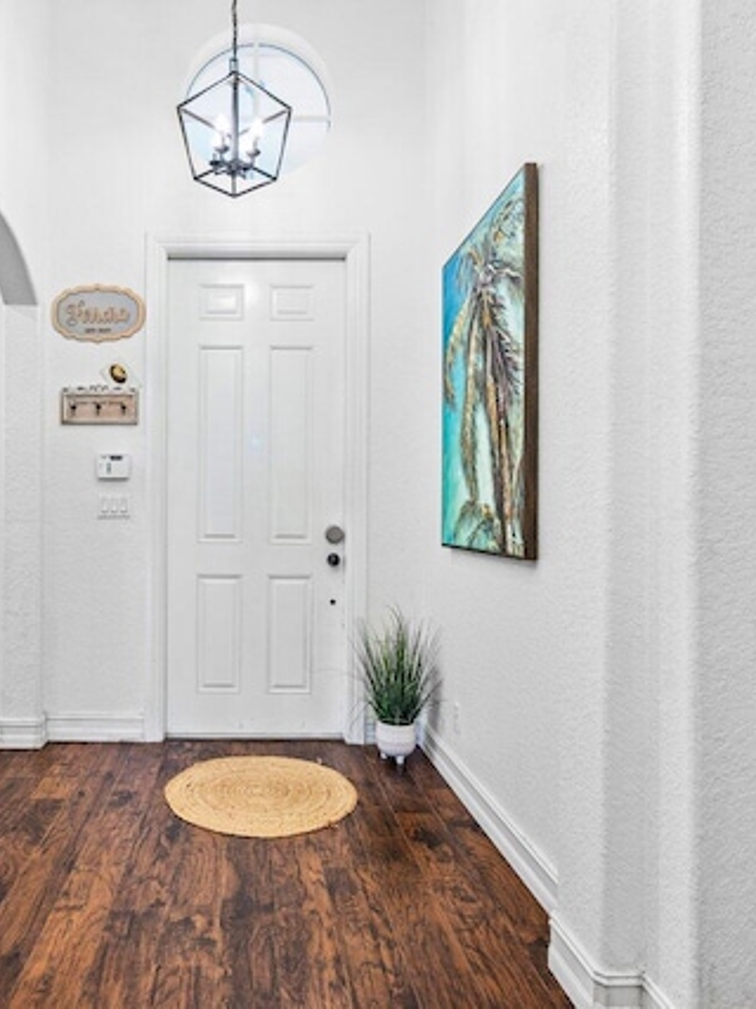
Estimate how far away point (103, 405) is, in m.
3.367
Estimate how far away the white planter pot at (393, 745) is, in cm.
308.0
